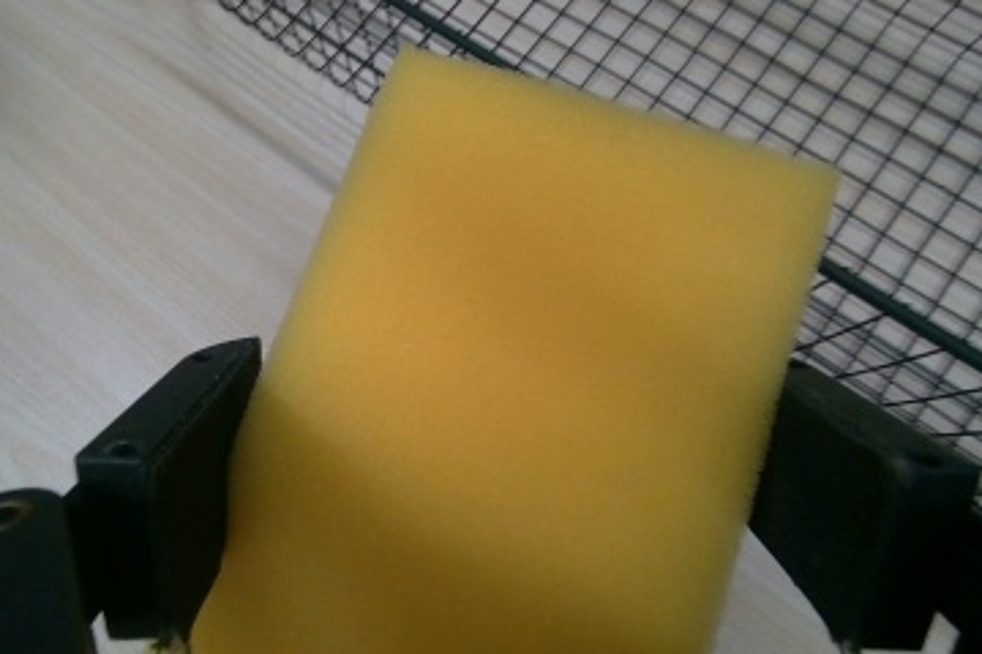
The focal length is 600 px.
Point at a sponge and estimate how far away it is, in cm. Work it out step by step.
Location: (533, 382)
Edges: (275, 342), (757, 472)
Apparent span = sqrt((757 - 275)**2 + (472 - 342)**2) = 499 px
Physical span ~ 6.2 cm
Depth = focal length * physical span / apparent span = 600 * 6.2 / 499 = 7.5 cm
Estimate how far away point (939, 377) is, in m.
0.19
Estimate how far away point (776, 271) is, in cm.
7.2
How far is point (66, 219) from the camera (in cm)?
23.9
